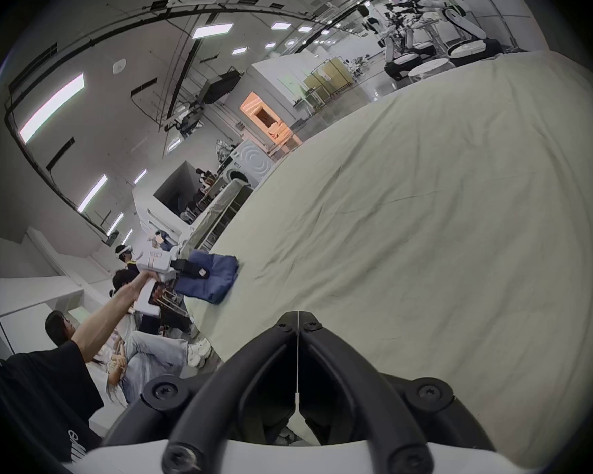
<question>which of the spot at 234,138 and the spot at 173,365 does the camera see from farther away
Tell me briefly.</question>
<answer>The spot at 234,138 is the farther one.</answer>
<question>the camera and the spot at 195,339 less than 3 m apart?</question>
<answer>yes</answer>
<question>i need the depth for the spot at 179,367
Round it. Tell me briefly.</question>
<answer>About 1.05 m from the camera.</answer>
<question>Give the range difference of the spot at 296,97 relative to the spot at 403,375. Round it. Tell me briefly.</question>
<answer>Around 5.62 m, I think.</answer>
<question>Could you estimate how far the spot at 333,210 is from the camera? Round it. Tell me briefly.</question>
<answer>Somewhere near 0.38 m.</answer>
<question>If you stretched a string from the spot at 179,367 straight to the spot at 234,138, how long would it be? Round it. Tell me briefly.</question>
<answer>My estimate is 8.06 m.</answer>
